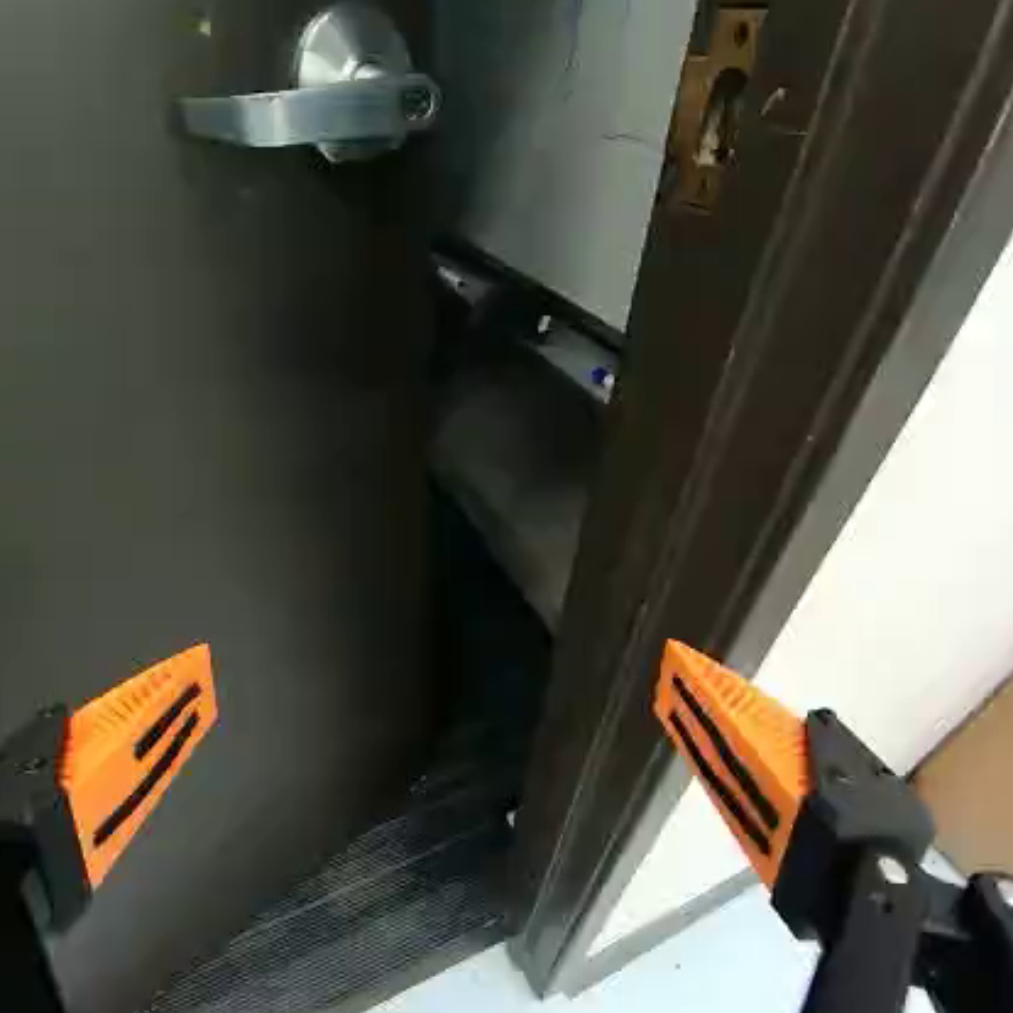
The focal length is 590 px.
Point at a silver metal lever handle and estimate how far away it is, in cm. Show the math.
Location: (382, 108)
Edge pixels: (185, 120), (439, 105)
Span in pixels = sqrt((439 - 185)^2 + (120 - 105)^2) = 254 px
Actual span: about 14.4 cm
Distance = focal length * actual span / span in pixels = 590 * 14.4 / 254 = 33.4 cm
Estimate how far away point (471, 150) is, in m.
1.003
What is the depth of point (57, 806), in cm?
11.2
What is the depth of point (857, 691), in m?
0.500
